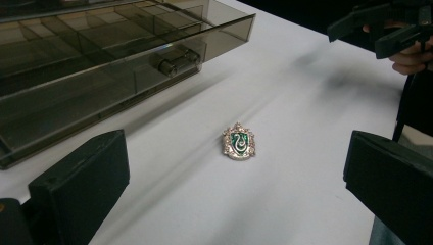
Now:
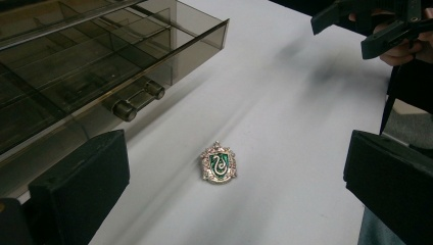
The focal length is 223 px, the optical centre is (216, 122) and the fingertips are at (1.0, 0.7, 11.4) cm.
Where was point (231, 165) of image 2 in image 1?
[250, 144]
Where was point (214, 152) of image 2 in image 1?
[235, 131]
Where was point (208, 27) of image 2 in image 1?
[237, 18]
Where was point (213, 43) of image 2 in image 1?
[240, 37]
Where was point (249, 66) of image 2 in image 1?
[267, 70]
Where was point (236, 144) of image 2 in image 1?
[255, 129]
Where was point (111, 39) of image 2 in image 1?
[154, 23]
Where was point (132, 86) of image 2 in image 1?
[173, 51]
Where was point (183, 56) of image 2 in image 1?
[215, 38]
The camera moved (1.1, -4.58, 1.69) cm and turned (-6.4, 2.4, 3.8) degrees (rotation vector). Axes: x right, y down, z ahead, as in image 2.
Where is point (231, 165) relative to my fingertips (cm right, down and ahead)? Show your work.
Same point in image 1: (250, 144)
Lens distortion: small
Without the rotation = (250, 144) rotated by (6.4, -2.4, -3.8) degrees = (241, 117)
Parallax in y = 117 - 165 = -48 px
Pixels from centre = 117 - 122 = -5 px
Depth = (focal length × move down - pixels from centre × move ahead) / parallax = (223 × (-4.58) - (-5) × 1.69) / (-48) = (-1021.34 - (-8.45)) / (-48) = -1012.89 / (-48) = 21.1 cm
Right of the camera = (x - centre x) × depth / focal length = (231 - 216) × 21.1 / 223 = 1.4 cm
Down from the camera = (y - centre y) × depth / focal length = (165 - 122) × 21.1 / 223 = 4.1 cm
Offset = (right, down, depth) - fingertips = (1.4, 4.1, 21.1) - (1.0, 0.7, 11.4) = (0.4, 3.4, 9.7) cm
Between the fingers? no
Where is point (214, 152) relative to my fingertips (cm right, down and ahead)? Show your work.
Same point in image 1: (235, 131)
Lens distortion: small
Without the rotation = (235, 131) rotated by (6.4, -2.4, -3.8) degrees = (225, 105)
Parallax in y = 105 - 152 = -47 px
Pixels from centre = 105 - 122 = -17 px
Depth = (focal length × move down - pixels from centre × move ahead) / parallax = (223 × (-4.58) - (-17) × 1.69) / (-47) = (-1021.34 - (-28.73)) / (-47) = -992.61 / (-47) = 21.1 cm
Right of the camera = (x - centre x) × depth / focal length = (214 - 216) × 21.1 / 223 = -0.2 cm
Down from the camera = (y - centre y) × depth / focal length = (152 - 122) × 21.1 / 223 = 2.8 cm
Offset = (right, down, depth) - fingertips = (-0.2, 2.8, 21.1) - (1.0, 0.7, 11.4) = (-1.2, 2.1, 9.7) cm
Between the fingers? no
